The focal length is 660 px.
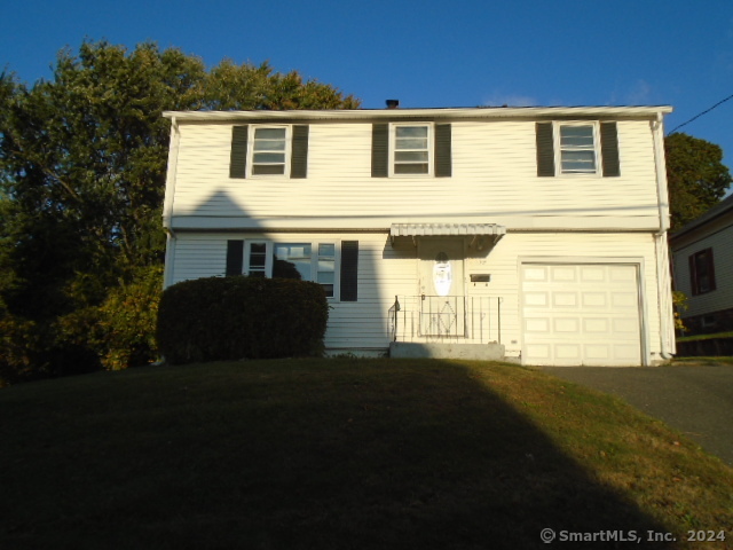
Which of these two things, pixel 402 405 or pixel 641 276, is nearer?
pixel 402 405

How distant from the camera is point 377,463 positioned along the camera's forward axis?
5.84 m

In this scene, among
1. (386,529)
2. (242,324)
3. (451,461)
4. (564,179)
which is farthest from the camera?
(564,179)

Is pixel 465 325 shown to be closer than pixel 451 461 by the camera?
No

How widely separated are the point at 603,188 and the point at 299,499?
1046 centimetres

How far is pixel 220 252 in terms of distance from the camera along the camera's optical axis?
543 inches

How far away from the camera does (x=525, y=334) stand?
1309 cm

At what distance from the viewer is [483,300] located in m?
13.2

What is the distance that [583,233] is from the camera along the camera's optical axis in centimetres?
1344

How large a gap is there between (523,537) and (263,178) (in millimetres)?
10646

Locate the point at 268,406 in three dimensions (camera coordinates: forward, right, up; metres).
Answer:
(7.36, -1.09, -1.46)

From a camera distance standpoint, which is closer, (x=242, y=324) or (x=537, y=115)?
(x=242, y=324)

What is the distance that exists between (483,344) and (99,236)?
52.4 ft

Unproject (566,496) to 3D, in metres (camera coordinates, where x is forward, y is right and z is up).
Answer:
(5.36, 1.62, -1.80)

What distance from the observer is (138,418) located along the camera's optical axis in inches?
283

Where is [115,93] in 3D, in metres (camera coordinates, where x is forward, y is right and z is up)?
(22.66, -8.62, 6.22)

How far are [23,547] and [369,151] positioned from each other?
10.8 metres

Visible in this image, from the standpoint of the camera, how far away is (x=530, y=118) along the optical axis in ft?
45.8

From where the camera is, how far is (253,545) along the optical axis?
448cm

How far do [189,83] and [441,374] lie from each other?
801 inches

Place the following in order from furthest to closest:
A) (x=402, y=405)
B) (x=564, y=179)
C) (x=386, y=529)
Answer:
1. (x=564, y=179)
2. (x=402, y=405)
3. (x=386, y=529)

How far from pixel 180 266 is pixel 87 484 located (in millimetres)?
8549

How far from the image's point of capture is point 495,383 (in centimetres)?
848
